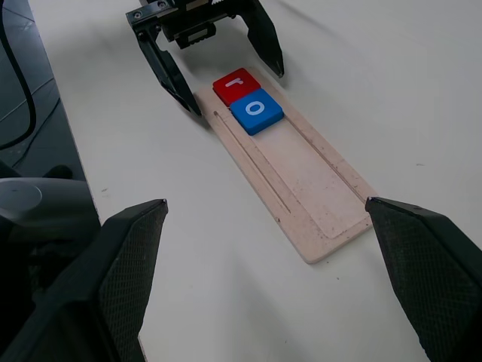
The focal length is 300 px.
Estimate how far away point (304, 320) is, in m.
0.167
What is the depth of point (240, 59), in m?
0.278
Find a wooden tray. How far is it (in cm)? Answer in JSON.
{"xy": [313, 194], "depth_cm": 20.1}
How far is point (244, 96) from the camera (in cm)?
24.0
